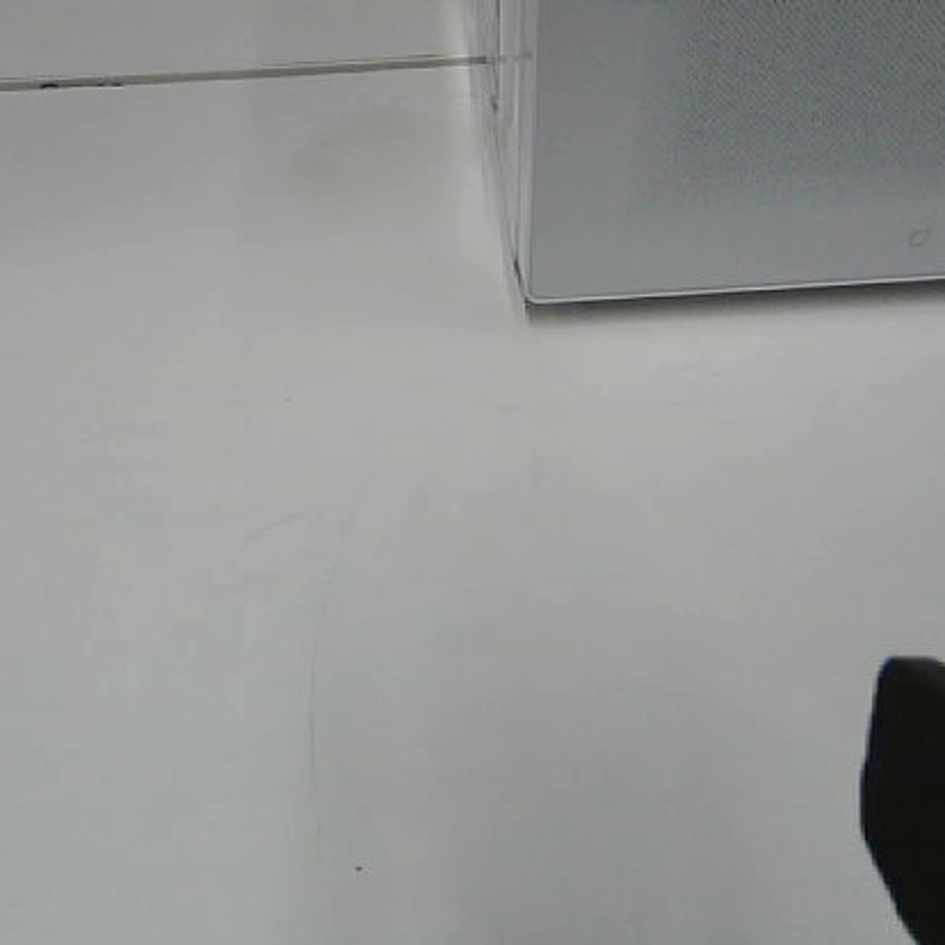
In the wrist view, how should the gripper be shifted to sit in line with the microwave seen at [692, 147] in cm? Right by 11.6 cm / up by 4.2 cm.
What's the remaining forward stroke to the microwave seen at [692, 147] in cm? About 38.2 cm.
